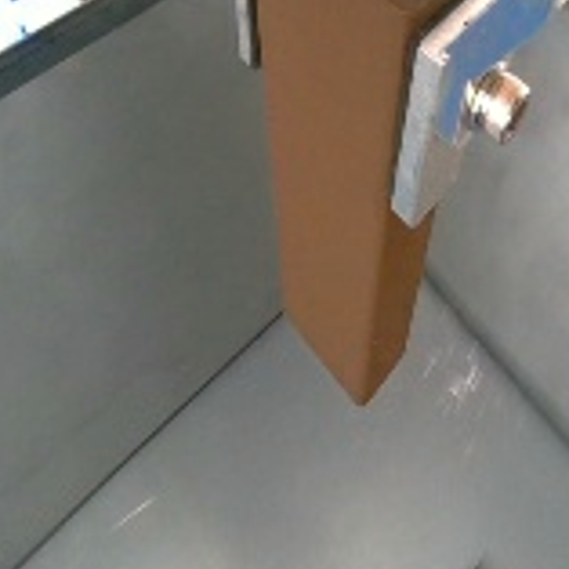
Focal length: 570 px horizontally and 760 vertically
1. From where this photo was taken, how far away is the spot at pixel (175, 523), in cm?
Approximately 42.1 cm
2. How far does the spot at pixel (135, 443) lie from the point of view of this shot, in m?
Approximately 0.431 m
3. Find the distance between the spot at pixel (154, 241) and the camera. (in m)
Approximately 0.415 m
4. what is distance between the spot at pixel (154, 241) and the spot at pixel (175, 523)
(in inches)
Approximately 6.0 in
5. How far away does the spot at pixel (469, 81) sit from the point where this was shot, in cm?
Approximately 10.3 cm
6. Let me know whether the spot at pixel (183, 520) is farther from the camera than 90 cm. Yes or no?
No
